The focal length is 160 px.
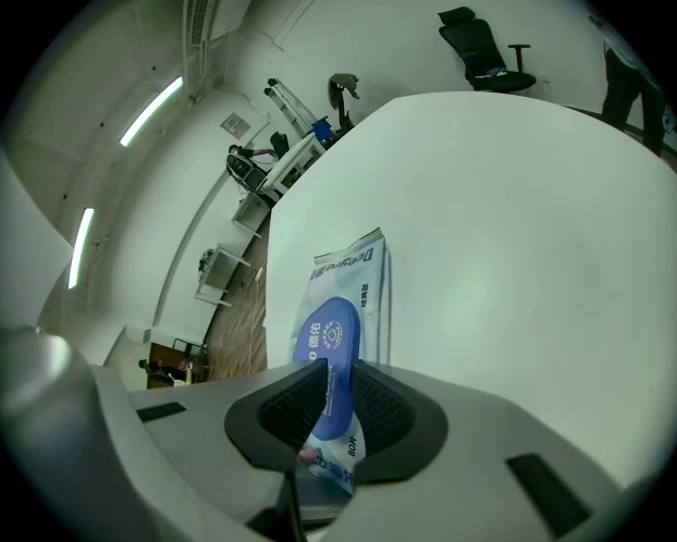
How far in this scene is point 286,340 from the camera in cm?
20.5

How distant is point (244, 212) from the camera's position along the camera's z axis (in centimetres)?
303.5

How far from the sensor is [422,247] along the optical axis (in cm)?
14.1

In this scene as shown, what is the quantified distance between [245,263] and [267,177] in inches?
77.28

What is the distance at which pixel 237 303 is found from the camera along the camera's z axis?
8.208 ft

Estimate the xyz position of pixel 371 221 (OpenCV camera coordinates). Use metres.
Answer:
(0.042, -0.063, 0.201)

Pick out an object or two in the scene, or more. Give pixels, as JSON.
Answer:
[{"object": "blue lid", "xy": [329, 343]}, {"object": "pack", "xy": [352, 281]}]

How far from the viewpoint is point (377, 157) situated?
0.267 m

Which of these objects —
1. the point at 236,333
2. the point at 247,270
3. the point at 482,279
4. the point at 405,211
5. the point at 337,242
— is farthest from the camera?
the point at 247,270

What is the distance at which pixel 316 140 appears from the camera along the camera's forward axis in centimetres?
116.9

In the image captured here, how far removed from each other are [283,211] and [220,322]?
3368mm

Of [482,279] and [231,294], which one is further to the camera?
[231,294]

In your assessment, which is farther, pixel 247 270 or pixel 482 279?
pixel 247 270

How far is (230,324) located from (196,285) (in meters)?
1.318

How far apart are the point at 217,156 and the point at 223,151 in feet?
0.510

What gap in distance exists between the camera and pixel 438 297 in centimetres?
11.5

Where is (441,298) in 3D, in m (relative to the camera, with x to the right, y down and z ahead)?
(0.079, 0.021, 0.113)

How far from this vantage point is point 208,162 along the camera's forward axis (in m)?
2.365
